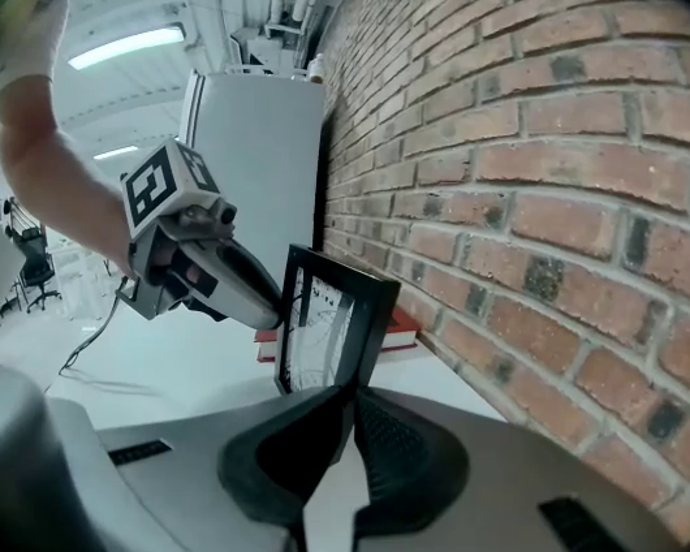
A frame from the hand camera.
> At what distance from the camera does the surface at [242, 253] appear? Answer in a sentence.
The distance from the camera to the surface at [242, 253] is 7.8 in.
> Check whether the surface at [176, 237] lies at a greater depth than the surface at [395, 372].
No
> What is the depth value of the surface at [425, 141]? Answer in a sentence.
Measured from the camera, the surface at [425, 141] is 11.8 in away.
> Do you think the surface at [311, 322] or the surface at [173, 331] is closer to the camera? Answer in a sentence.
Looking at the surface at [311, 322] and the surface at [173, 331], what sits nearer the lens is the surface at [311, 322].
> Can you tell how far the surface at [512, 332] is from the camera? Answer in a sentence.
As far as I can tell, the surface at [512, 332] is 6.9 in from the camera.
